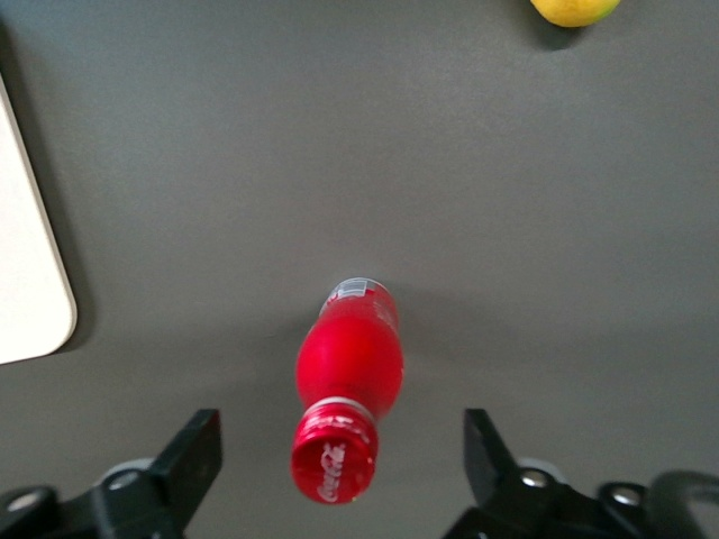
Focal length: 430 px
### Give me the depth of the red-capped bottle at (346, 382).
Approximately 15.6 cm

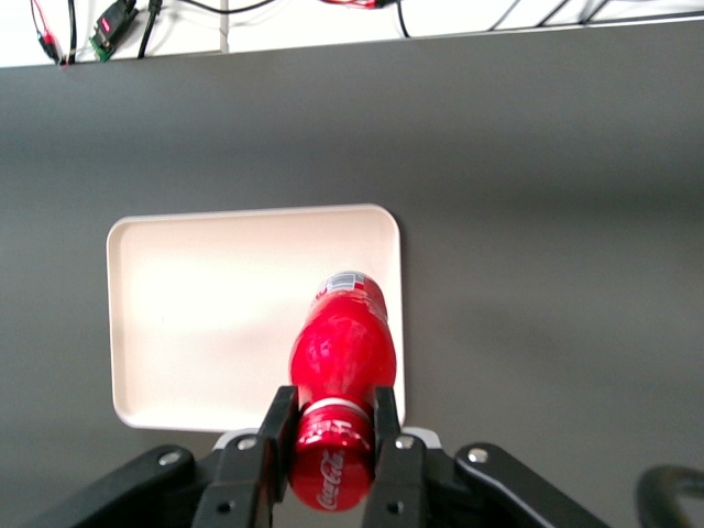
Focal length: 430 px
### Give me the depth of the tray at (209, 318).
Approximately 52.4 cm

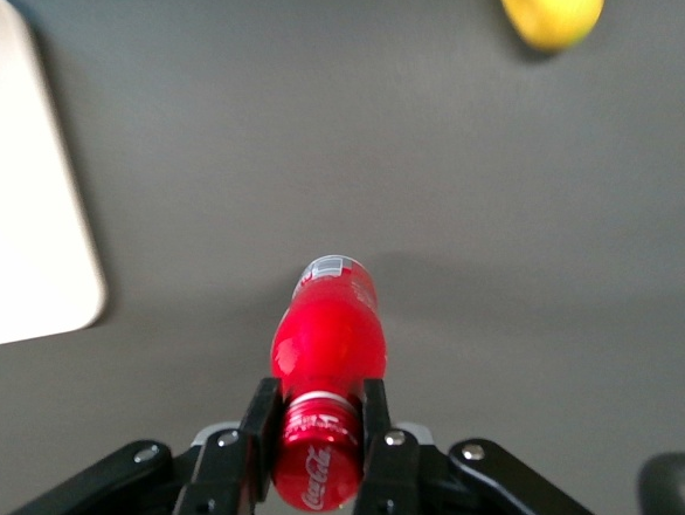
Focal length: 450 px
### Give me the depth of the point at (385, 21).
Approximately 32.9 cm

